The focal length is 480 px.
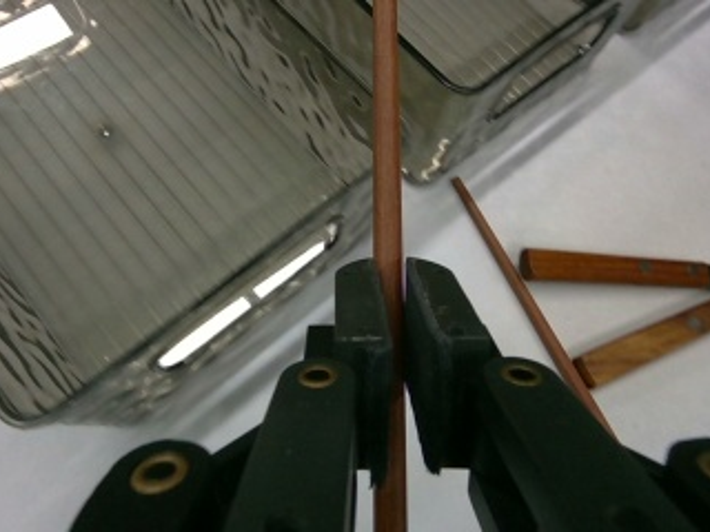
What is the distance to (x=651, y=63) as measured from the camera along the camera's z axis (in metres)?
0.299

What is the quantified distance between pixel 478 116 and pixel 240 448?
0.183 metres

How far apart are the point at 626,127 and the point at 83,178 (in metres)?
0.298

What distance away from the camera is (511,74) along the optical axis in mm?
194

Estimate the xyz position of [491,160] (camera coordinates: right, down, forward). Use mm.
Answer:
(74, -57, 263)

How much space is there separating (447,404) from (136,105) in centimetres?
24.5

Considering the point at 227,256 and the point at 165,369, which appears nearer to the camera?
the point at 165,369

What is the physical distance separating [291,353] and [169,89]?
0.158 meters

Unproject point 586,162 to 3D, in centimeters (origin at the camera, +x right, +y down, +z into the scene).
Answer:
(12.9, -5.8, 26.9)

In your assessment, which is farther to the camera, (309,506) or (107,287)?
(107,287)

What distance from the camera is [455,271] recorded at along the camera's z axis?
0.786ft

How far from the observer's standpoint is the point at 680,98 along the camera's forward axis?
11.48 inches

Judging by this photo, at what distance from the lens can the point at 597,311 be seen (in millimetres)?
239

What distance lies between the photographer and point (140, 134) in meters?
0.247

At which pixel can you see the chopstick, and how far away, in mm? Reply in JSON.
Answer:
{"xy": [387, 134], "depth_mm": 94}

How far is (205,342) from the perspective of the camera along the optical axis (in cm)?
18.0

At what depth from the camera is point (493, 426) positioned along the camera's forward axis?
66 millimetres

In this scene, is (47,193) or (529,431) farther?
(47,193)
